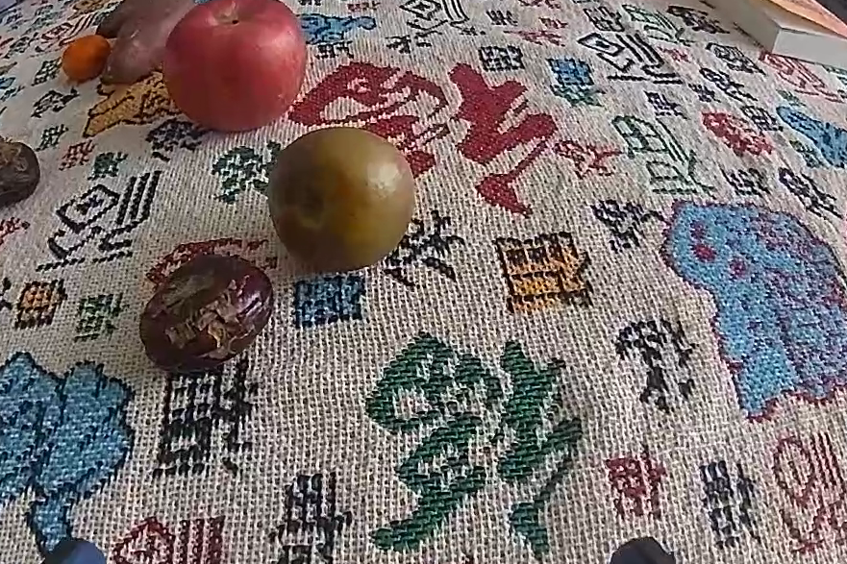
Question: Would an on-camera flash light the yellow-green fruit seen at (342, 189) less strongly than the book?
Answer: no

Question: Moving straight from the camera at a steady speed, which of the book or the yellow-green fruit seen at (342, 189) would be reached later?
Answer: the book

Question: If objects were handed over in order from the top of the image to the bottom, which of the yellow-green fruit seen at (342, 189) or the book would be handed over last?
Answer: the yellow-green fruit

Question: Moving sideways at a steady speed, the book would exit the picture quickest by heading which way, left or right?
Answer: right

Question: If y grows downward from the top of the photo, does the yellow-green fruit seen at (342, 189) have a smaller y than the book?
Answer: no

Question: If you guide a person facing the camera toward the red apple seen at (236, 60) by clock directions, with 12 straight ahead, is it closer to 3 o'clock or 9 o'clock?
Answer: 3 o'clock

